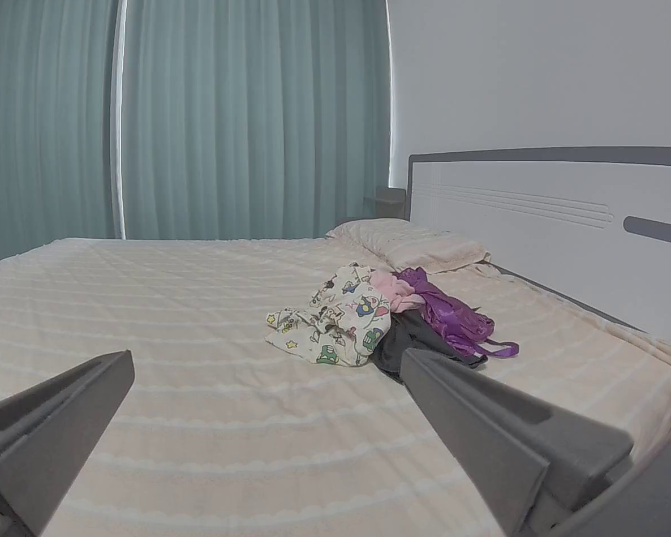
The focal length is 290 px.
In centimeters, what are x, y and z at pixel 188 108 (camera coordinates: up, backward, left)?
(95.5, -144.0, 86.6)

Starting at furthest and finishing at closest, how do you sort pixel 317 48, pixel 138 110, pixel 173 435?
pixel 317 48
pixel 138 110
pixel 173 435

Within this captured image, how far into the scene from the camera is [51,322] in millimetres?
508

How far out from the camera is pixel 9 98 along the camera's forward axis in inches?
38.28

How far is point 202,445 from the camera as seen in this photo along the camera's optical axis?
1.163 feet

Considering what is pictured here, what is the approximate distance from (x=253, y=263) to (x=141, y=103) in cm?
130.6

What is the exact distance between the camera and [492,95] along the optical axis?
1000 mm

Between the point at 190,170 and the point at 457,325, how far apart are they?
163.3cm

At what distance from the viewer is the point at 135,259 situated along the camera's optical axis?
1.019 m

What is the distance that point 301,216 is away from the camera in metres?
1.875

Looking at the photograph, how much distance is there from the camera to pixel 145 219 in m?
1.579

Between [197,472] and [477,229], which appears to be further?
[477,229]

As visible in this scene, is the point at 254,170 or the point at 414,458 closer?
the point at 414,458

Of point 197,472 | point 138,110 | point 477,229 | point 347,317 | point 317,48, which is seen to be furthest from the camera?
point 317,48

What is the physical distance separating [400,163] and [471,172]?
0.684 m

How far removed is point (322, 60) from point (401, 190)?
3.201 feet

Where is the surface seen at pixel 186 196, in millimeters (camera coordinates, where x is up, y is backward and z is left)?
(430, -1614, 915)

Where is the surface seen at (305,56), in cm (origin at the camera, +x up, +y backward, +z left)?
(131.4, -153.9, 13.1)

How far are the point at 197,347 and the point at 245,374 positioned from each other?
0.136m

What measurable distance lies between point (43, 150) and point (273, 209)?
1.656 metres

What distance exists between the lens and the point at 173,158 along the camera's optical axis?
4.968 ft

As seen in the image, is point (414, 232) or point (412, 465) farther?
point (414, 232)

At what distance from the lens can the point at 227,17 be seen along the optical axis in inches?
51.59
